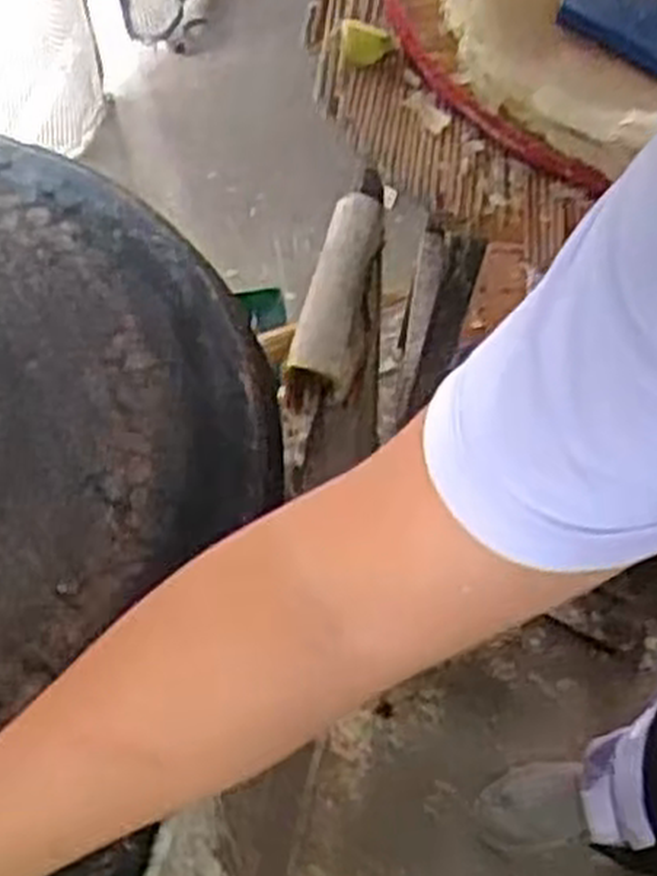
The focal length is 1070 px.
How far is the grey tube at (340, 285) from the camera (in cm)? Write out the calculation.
Edges: (371, 196), (318, 376)
Physical size ≈ 16.6 cm
Size in pixels = √((371 - 318)² + (376 - 196)²) = 188 px
Depth = focal length × physical size / size in pixels = 1070 × 16.6 / 188 = 94.5 cm
